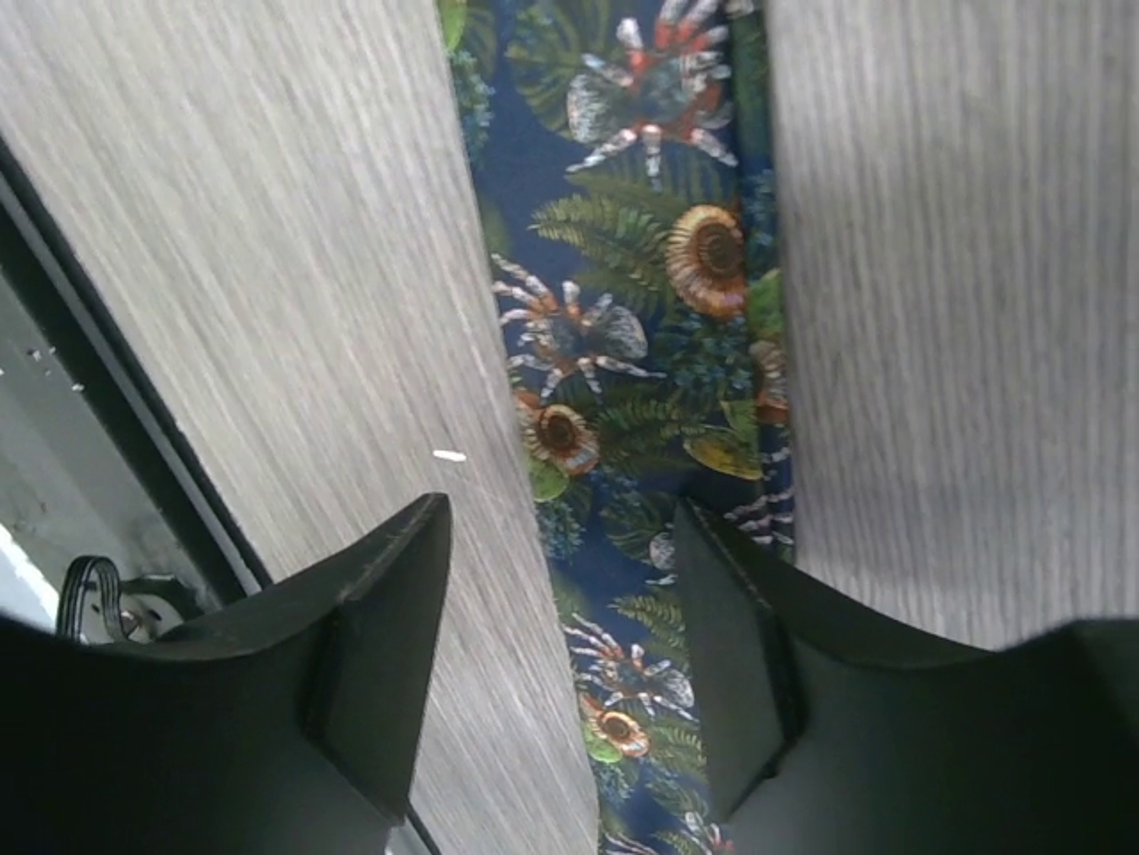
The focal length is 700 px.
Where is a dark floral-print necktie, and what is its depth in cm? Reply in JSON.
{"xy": [614, 114], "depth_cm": 10.6}
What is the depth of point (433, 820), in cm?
28.8
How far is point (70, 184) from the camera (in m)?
0.18
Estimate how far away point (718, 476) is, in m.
0.13
